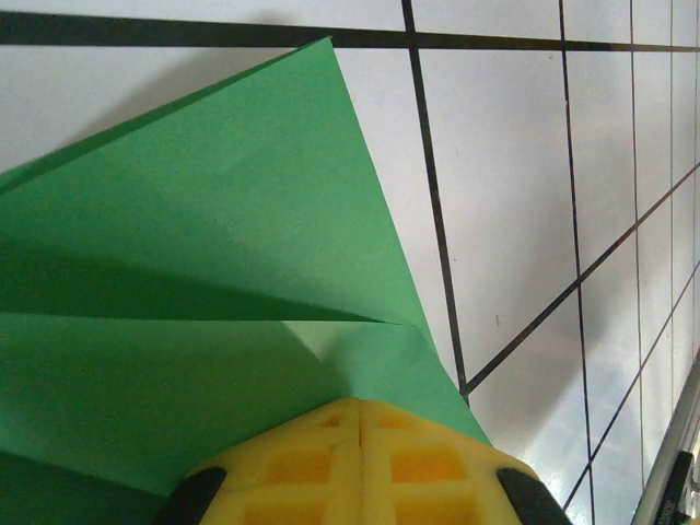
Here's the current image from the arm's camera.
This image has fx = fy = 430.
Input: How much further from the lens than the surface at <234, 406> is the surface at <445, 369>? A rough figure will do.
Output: 5 cm
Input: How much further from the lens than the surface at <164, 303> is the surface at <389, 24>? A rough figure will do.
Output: 3 cm
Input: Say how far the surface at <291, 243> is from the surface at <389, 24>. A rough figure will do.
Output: 6 cm
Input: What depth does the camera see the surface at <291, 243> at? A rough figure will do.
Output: 8 cm
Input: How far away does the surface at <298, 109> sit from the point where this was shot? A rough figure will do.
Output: 8 cm
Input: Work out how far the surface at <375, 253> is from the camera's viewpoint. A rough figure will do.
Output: 10 cm
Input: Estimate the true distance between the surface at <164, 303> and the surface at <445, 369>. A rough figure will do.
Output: 9 cm
